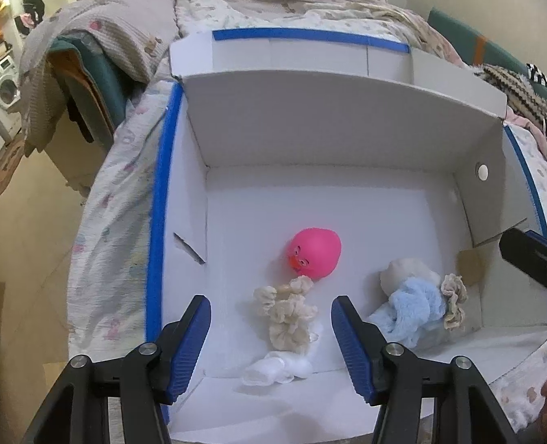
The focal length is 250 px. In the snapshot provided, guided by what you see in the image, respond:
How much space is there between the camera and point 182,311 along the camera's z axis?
0.14 metres

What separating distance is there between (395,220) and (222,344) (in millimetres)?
216

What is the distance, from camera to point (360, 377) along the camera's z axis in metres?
0.07

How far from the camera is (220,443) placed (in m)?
0.08

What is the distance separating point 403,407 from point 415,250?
0.23 m

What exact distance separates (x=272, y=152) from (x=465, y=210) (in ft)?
0.85

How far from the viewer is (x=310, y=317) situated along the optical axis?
18.7 cm

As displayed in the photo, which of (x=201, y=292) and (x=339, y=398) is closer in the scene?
(x=339, y=398)

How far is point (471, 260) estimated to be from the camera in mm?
222

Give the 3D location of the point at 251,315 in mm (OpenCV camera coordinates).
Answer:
(-19, 83, 212)

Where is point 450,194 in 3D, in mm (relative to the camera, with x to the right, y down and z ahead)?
(231, -38, 267)

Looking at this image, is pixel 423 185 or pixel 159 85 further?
pixel 159 85

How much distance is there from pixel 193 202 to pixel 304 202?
0.11 m

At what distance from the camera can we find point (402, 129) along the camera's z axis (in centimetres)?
21.2

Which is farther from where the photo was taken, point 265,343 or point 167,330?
point 265,343

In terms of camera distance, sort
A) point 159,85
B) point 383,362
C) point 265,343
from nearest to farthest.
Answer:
point 383,362
point 265,343
point 159,85

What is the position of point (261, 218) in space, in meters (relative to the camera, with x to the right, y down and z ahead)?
(-0.012, -0.003, 0.246)

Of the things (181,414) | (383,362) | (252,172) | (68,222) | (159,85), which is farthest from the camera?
(68,222)

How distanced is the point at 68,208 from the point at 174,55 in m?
1.11

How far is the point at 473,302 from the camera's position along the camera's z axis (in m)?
0.22

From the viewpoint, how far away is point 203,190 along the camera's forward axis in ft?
0.79

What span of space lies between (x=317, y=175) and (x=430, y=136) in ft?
0.44

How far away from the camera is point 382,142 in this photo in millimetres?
231
